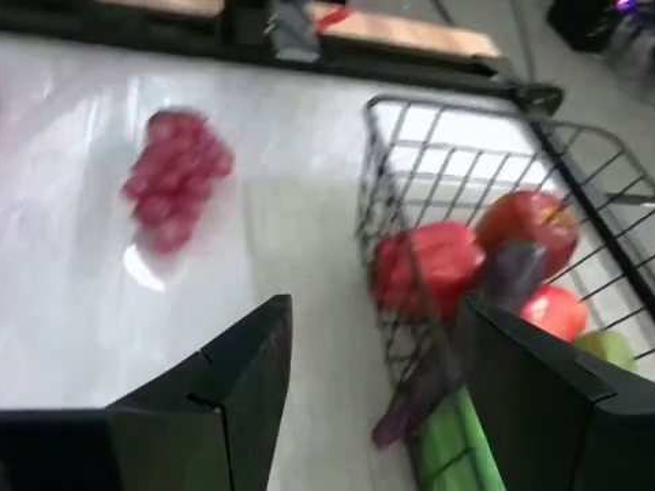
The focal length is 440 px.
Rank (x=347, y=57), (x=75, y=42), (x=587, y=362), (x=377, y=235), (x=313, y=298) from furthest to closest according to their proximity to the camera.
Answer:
(x=347, y=57), (x=75, y=42), (x=377, y=235), (x=313, y=298), (x=587, y=362)

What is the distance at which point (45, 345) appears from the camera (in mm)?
276

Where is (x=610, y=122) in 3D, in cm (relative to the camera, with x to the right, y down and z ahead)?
(164.3, -71.7, 248.7)

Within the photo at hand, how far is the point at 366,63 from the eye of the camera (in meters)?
0.550

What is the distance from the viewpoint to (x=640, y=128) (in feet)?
8.322

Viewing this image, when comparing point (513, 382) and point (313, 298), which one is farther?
point (313, 298)

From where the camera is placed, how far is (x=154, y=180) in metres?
0.326

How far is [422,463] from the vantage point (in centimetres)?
26.1

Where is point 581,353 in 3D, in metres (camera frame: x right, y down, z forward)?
(0.042, 0.018, 0.072)

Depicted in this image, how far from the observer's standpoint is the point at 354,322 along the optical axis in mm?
334

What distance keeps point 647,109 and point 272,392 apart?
3455 millimetres

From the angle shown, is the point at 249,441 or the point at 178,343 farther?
the point at 178,343

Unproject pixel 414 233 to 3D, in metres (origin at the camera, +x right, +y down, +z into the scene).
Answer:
(0.064, -0.009, 0.322)

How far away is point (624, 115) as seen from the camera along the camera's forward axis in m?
2.582

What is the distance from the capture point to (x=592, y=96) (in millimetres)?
2648

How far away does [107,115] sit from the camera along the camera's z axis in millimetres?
409

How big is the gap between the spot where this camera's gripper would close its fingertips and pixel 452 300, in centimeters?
21.0

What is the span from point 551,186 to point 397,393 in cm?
34.5

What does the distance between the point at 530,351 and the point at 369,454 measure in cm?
23.6

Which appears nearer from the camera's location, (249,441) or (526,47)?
(249,441)

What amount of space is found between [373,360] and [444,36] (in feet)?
1.810

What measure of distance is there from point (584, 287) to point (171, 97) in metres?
0.444

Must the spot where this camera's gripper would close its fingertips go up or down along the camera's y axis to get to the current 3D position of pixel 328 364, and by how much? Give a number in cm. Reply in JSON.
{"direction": "down", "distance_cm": 6.5}

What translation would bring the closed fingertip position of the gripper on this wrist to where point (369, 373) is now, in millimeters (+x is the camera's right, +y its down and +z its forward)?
(15, 72, 203)

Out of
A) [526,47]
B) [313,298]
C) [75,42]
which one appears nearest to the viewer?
[313,298]

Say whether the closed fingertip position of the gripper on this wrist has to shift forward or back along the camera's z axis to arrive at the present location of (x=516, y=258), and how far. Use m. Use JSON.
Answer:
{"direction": "forward", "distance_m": 0.164}

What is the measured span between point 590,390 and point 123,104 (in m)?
0.456
